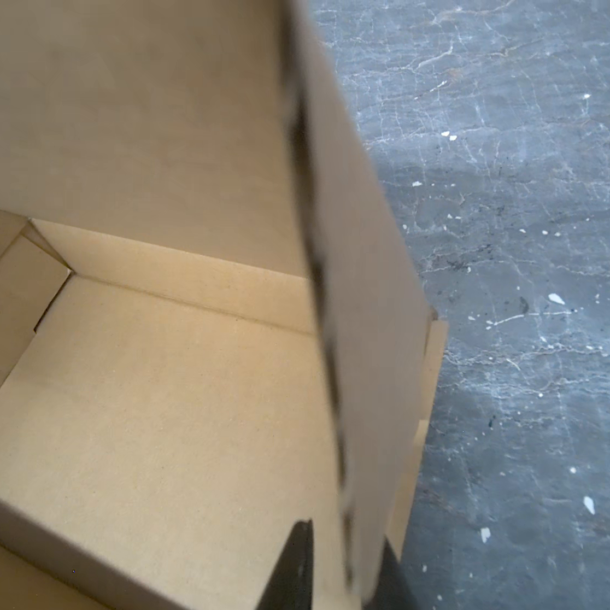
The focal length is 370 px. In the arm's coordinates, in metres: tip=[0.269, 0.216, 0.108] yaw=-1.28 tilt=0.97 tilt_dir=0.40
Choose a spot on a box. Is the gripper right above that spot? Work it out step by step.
Box: at (165, 383)
Where the gripper would land: (365, 539)
Gap right in the picture ≈ -0.117 m
Gap up in the picture ≈ 0.078 m
Picture right, in the arm's axes = (cos(yaw), sin(yaw)) = (cos(-1.28), sin(-1.28)) = (0.287, -0.958)
Picture up, in the arm's axes = (-sin(yaw), cos(yaw)) = (0.958, 0.287)
Move = gap right × picture right + gap up × picture up = -0.117 × (0.287, -0.958) + 0.078 × (0.958, 0.287) = (0.041, 0.134) m
Target = tip + move = (0.269, 0.216) + (0.041, 0.134) = (0.310, 0.350) m
Distance to move = √(0.041² + 0.134²) = 0.140 m
Lined up (within 0.02 m)? 0.140 ≥ 0.02, so no
